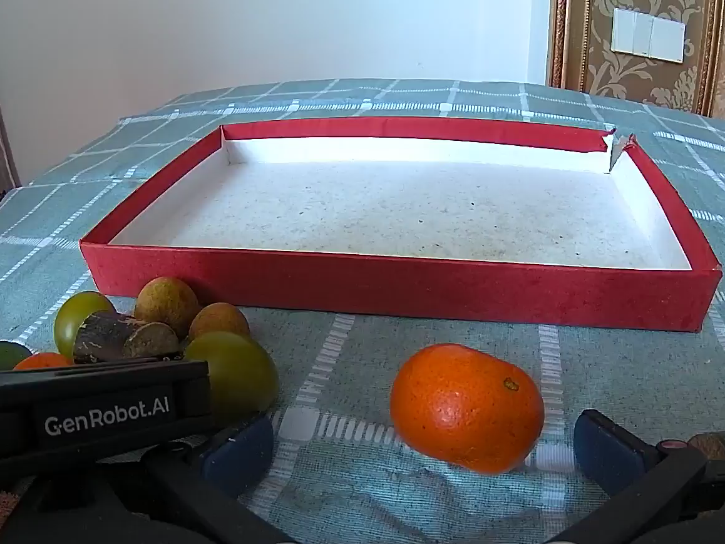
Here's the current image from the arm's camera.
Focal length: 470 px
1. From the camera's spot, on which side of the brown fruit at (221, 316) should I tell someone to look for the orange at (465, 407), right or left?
Right
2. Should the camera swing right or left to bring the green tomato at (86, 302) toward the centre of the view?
Left
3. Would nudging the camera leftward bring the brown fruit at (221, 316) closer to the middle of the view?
Yes
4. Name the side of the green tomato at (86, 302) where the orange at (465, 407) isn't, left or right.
Left
